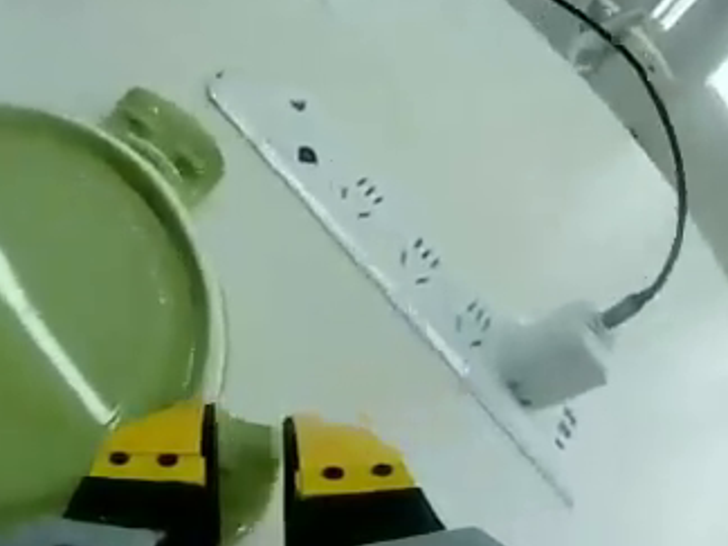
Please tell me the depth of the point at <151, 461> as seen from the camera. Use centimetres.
8.0 cm
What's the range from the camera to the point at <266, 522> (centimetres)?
14.0 cm
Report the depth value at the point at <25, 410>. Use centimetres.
11.0 cm
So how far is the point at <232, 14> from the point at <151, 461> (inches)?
10.1 in
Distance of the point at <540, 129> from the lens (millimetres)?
408 mm
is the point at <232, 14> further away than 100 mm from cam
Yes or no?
yes
